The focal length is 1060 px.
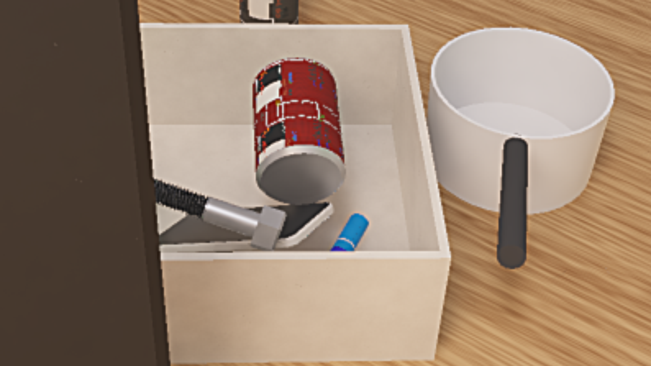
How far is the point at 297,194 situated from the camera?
882mm

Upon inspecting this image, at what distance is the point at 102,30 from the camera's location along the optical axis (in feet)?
1.566

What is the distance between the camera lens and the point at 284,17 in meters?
1.159

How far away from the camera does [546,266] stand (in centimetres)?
94.3

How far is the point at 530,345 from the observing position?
878 mm

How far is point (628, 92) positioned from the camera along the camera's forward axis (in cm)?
113.4

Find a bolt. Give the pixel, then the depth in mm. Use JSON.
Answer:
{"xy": [225, 214], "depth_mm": 811}

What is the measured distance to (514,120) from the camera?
108.5cm

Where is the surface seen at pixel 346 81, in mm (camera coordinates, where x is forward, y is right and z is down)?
(1034, 21, -100)

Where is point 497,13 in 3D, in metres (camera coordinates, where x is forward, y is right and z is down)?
(1.235, 0.202, -0.198)

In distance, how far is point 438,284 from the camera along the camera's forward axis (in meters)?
0.801

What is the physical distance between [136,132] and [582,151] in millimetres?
540

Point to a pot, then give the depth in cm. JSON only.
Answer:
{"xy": [518, 100], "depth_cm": 110.1}
